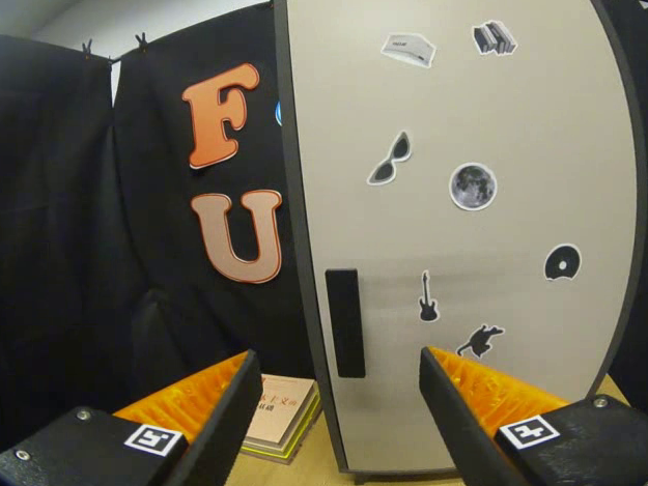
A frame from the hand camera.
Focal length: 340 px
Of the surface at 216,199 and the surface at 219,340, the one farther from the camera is the surface at 219,340.
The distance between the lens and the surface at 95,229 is 85cm.
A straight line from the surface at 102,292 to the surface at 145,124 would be 59cm long.
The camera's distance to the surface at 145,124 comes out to 86cm.
